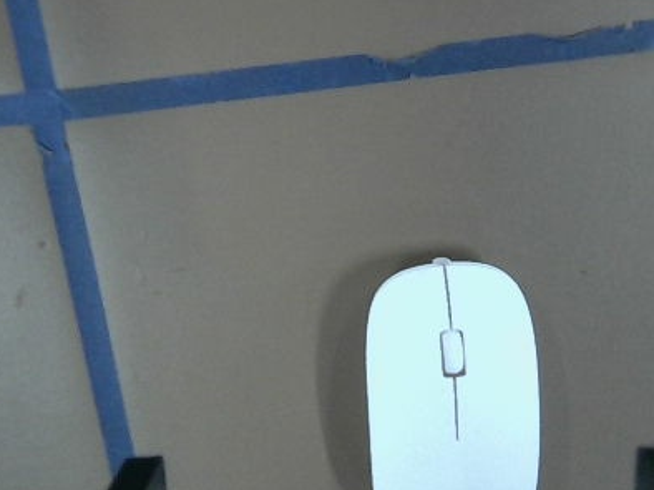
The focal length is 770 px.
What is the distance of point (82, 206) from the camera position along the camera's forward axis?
0.254 metres

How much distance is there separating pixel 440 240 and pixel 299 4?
9.1 centimetres

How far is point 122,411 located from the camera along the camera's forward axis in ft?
0.927

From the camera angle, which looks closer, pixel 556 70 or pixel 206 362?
pixel 556 70

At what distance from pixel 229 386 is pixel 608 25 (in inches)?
6.97

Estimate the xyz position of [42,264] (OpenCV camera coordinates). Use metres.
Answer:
(-0.095, 0.006, 0.261)

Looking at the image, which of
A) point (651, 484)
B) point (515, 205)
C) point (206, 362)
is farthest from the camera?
point (206, 362)

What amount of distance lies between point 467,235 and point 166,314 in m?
0.107

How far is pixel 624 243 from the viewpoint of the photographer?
0.860 feet

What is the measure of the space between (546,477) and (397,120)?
0.496 ft

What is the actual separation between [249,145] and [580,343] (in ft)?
0.448

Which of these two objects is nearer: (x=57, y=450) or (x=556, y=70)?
(x=556, y=70)

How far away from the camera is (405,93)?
9.53 inches

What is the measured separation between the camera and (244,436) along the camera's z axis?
0.288m

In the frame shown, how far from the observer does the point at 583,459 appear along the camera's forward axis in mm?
294

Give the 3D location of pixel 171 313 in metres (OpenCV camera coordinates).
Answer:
(-0.053, 0.023, 0.269)

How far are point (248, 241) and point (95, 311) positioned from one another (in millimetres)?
59

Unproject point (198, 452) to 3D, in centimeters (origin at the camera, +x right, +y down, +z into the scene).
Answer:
(-4.7, 7.6, 29.0)

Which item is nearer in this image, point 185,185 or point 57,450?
point 185,185

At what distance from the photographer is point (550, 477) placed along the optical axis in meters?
0.297

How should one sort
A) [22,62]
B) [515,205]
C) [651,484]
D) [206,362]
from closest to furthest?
[651,484] < [22,62] < [515,205] < [206,362]

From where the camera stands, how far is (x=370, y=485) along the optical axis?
11.69 inches

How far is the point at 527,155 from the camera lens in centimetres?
25.0
